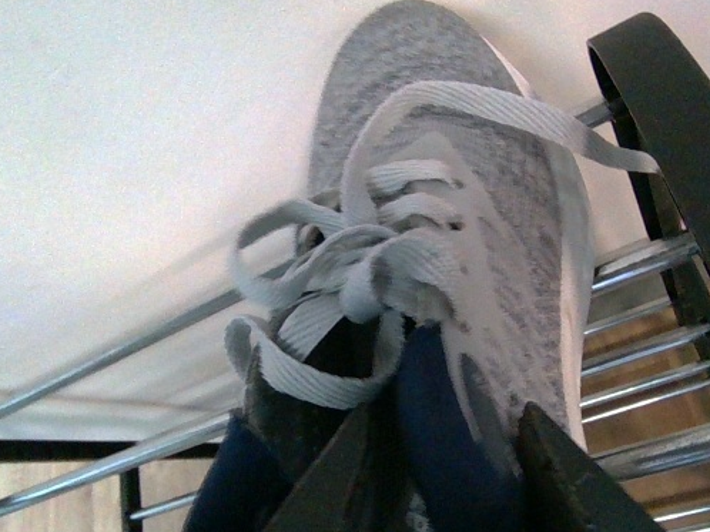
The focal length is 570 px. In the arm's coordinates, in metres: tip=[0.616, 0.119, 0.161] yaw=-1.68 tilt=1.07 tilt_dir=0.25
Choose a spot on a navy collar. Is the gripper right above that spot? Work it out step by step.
Navy collar: at (428, 412)
Going straight down, the gripper lands at: (444, 419)
Offset right in the picture ≈ 0.008 m (measured in the arm's xy plane; from this camera angle, the point appears left of the landing spot)
Offset up in the picture ≈ -0.004 m
Picture right, in the arm's axes = (cos(yaw), sin(yaw)) = (cos(-1.68), sin(-1.68)) = (-0.109, -0.994)
Picture up, in the arm's axes = (-sin(yaw), cos(yaw)) = (0.994, -0.109)
Move = offset right × picture right + offset up × picture up = 0.008 × (-0.109, -0.994) + (-0.004) × (0.994, -0.109) = (-0.005, -0.008) m
Target = tip + move = (0.616, 0.119) + (-0.005, -0.008) = (0.611, 0.111) m
Length of the move = √((-0.005)² + (-0.008)²) = 0.009 m
Lined up (within 0.02 m)? 0.009 < 0.02, so yes
